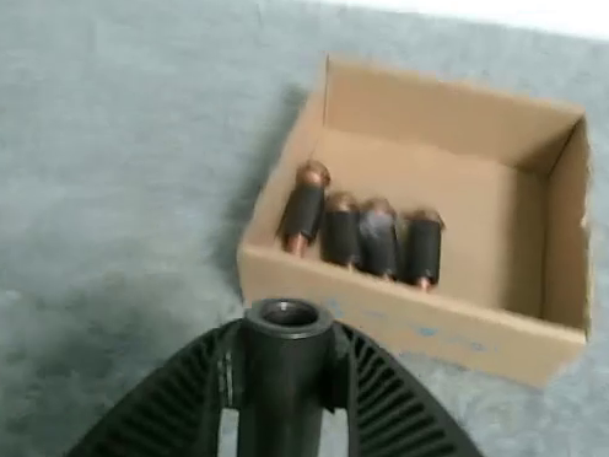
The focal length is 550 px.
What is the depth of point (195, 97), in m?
0.377
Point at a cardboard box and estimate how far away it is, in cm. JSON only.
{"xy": [492, 159], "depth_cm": 34.9}
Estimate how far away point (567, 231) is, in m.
0.282
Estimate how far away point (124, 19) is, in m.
0.429
